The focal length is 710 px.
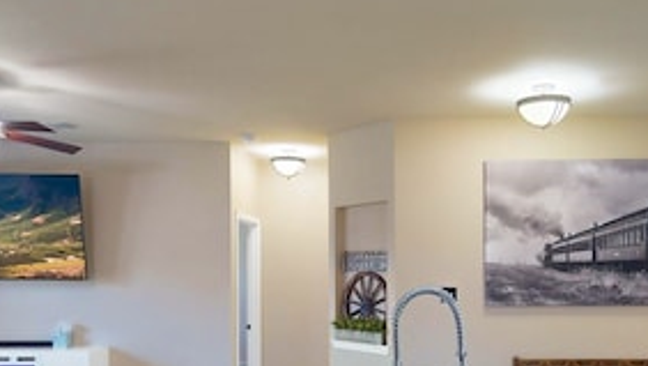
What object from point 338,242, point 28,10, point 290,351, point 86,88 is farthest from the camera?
point 290,351

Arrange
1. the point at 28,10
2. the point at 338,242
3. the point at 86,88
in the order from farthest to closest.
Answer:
the point at 338,242 → the point at 86,88 → the point at 28,10

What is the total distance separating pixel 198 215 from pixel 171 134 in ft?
2.46

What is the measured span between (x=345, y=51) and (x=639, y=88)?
6.23 ft

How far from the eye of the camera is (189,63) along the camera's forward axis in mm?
3934

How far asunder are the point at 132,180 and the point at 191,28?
3327mm

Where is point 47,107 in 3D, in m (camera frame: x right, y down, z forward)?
(-1.86, -0.51, 5.08)

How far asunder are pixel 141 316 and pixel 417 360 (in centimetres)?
257

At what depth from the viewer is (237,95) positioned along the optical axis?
15.3 feet

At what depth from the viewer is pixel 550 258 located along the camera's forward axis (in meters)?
4.98

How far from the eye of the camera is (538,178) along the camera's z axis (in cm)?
502

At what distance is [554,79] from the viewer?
4.04m

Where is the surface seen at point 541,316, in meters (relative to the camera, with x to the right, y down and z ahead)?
(1.58, 0.97, 4.97)

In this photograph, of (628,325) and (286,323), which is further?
(286,323)

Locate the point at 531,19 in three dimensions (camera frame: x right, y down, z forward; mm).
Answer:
(917, -713, 3053)

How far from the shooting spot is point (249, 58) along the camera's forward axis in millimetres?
3820

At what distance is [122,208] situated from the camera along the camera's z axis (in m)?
6.43

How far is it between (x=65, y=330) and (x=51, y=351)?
242 millimetres

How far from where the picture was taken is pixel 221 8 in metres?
3.07

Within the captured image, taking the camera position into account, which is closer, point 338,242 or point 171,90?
point 171,90

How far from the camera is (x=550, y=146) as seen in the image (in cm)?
507

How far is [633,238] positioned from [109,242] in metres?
4.36

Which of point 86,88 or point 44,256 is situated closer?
point 86,88
